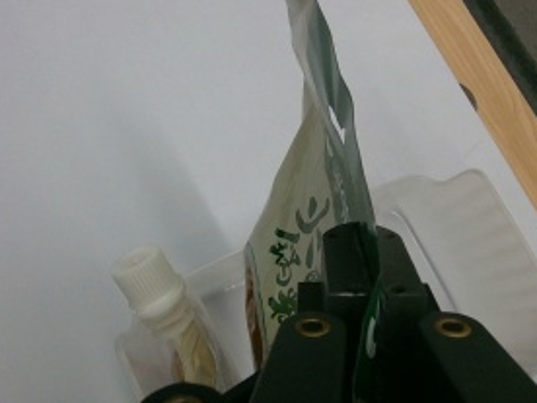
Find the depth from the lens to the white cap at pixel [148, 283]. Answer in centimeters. 13.2 centimeters.
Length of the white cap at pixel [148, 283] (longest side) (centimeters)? 3.0 centimeters.
